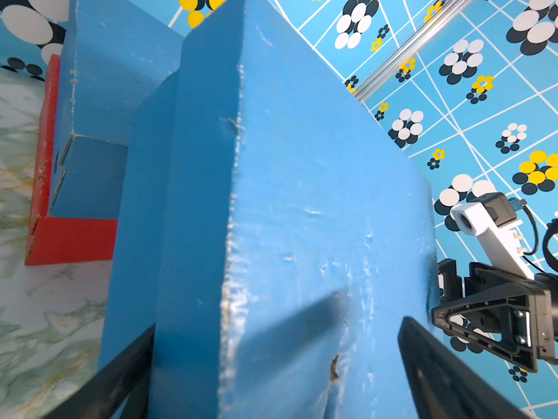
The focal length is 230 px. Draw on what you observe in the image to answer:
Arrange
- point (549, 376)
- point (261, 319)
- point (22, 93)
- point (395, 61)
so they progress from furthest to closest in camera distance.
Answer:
1. point (395, 61)
2. point (549, 376)
3. point (22, 93)
4. point (261, 319)

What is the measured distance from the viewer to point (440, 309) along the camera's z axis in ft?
0.779

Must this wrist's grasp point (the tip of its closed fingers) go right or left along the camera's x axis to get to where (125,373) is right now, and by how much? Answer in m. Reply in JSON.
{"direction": "left", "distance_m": 0.049}

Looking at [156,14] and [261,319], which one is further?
[156,14]

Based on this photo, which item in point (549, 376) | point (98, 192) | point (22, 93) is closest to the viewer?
point (98, 192)

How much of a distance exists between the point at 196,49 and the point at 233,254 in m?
0.079

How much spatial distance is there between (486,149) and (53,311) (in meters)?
0.909

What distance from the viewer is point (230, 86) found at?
3.04 inches

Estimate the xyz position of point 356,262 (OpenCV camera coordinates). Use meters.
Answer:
(0.042, 0.026, 0.128)

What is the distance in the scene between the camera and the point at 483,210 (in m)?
0.261

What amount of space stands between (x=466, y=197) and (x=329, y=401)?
72.1 cm

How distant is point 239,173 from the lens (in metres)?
0.073

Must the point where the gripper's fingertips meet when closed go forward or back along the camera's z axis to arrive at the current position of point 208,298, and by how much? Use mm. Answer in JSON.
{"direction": "back", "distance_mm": 24}

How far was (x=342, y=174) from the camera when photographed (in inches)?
4.90

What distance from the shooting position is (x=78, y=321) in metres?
0.309

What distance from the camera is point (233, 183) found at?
2.82 inches

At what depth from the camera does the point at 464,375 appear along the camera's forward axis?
0.065 m

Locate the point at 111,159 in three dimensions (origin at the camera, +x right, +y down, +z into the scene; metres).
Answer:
(-0.141, -0.040, 0.199)

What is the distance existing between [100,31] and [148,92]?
7.2 cm

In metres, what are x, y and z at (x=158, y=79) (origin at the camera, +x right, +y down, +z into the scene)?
(-0.140, -0.143, 0.270)

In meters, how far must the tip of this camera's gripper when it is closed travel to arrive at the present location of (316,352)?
0.016

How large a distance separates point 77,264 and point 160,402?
13.91 inches

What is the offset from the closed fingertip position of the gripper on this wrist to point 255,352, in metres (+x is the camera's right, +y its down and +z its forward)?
(-0.009, -0.003, -0.020)

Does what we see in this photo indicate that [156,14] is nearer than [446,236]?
Yes

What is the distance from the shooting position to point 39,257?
29.1cm

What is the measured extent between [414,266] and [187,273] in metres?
0.199

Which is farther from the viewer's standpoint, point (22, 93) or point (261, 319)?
point (22, 93)
